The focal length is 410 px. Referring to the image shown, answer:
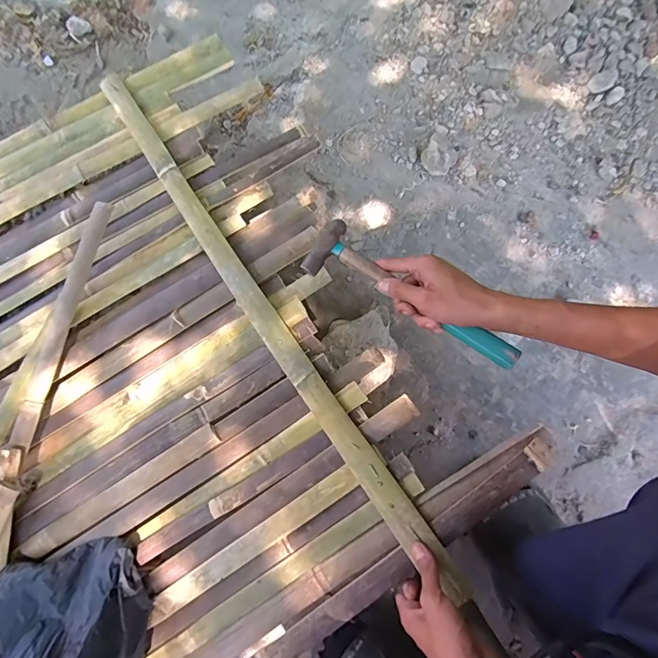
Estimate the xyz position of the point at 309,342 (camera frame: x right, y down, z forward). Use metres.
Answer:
(-0.026, 0.018, 0.558)

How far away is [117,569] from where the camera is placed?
0.496 m

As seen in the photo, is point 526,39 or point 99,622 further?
point 526,39

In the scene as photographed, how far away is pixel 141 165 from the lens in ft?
2.181

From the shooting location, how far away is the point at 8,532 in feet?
1.706

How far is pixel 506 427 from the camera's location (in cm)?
66.8

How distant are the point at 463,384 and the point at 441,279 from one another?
28.4 centimetres

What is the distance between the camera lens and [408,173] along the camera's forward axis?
770 mm

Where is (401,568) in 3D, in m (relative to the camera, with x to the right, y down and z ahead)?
(0.088, 0.289, 0.498)

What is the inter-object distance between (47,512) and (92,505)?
0.067 m

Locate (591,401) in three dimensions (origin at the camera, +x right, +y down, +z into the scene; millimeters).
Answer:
(440, 121, 694)

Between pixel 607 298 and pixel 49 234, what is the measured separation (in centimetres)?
94.0

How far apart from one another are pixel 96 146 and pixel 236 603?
706mm

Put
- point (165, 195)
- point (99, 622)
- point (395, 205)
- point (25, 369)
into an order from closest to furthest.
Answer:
point (99, 622) < point (25, 369) < point (165, 195) < point (395, 205)

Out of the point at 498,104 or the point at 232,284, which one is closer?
the point at 232,284

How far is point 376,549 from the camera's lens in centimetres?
49.8

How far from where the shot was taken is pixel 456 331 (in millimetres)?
483

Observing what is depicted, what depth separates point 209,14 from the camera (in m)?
0.918

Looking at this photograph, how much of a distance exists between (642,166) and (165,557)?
1031 millimetres

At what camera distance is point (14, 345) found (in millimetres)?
591

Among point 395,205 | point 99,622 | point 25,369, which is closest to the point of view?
point 99,622

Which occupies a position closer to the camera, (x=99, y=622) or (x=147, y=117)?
(x=99, y=622)

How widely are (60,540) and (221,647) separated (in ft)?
0.799
